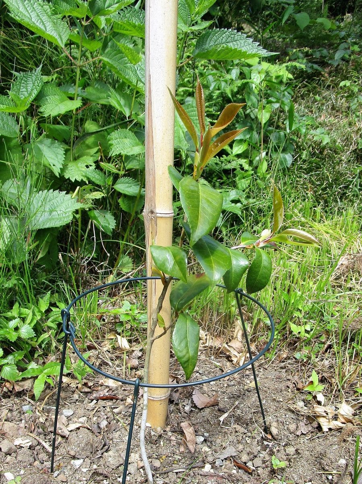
7.7 cm: is the glossy green leaf at (186, 343) wider than that?
=> No
40 cm: is the camellia plant wider than that?
=> No
What's the overall length of the serrated green weed leaf at (226, 46)? In centimetres, please. Round it.
=> Approximately 12 cm.
Longest side of the glossy green leaf at (186, 343) — how long? In centimetres, please. Round it.
=> Around 8 cm long.
Tell me: the camellia plant or the serrated green weed leaf at (226, 46), which is nearer the camera?
=> The camellia plant is closer to the camera.
How far from the camera would you say the wire support leg at (252, 364) is? In centimetres, please. Round it.
=> It's roughly 94 cm from the lens.
